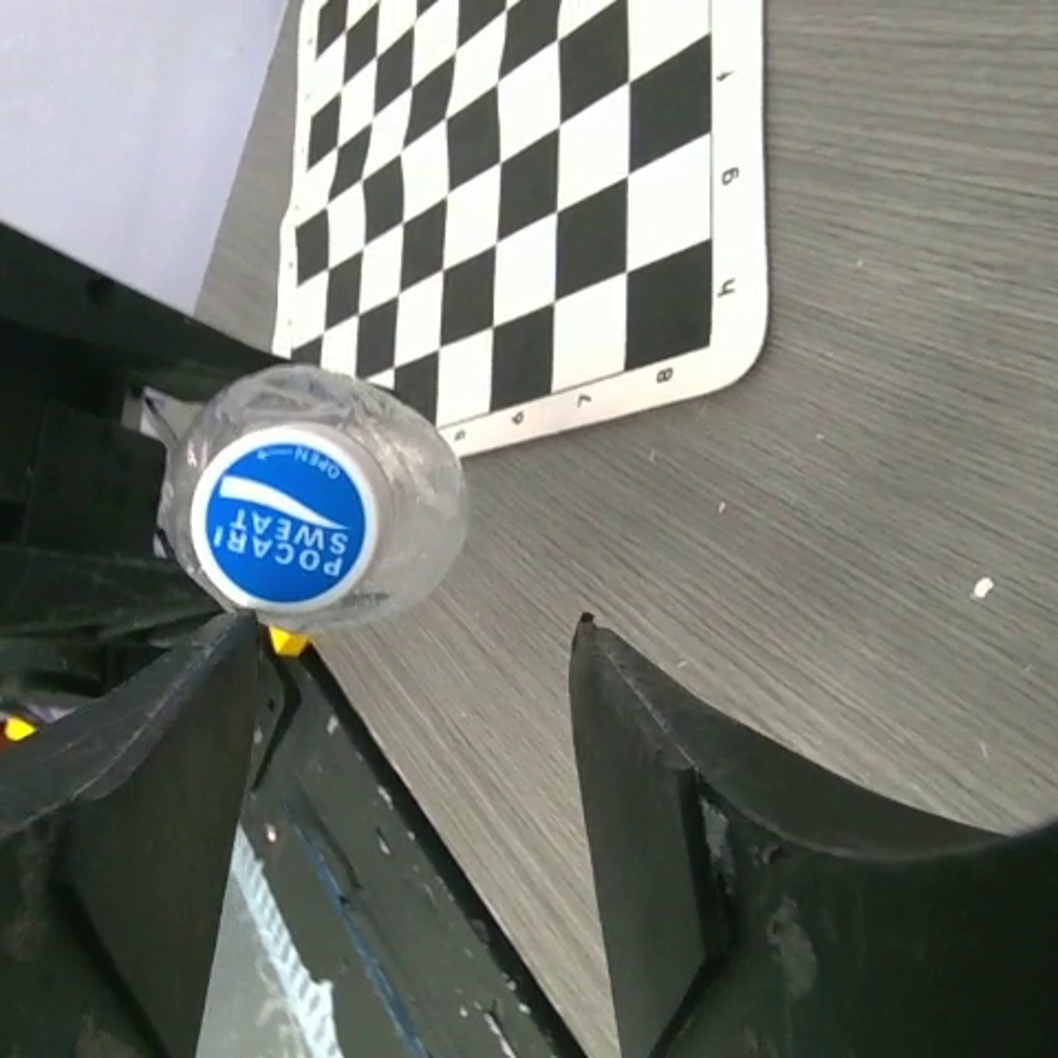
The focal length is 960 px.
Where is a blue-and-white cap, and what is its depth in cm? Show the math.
Position in the image: (283, 505)
Opposite edges: (192, 517), (380, 517)
Size in pixels = 380 - 192 = 188 px
Actual size ~ 2.8 cm
Distance = focal length * actual size / size in pixels = 960 * 2.8 / 188 = 14.3 cm
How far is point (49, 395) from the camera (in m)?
0.238
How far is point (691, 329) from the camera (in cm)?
30.7
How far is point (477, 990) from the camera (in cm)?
34.9
